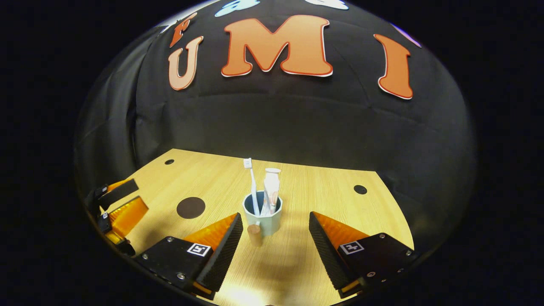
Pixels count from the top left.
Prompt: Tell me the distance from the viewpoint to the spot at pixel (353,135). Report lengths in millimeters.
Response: 413

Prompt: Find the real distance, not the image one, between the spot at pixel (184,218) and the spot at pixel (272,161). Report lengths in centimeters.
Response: 42.6

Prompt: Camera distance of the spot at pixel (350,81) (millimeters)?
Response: 298

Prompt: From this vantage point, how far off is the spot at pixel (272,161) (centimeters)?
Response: 58.7

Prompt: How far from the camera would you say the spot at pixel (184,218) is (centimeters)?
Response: 27.8

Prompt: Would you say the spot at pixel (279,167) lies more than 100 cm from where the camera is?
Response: no

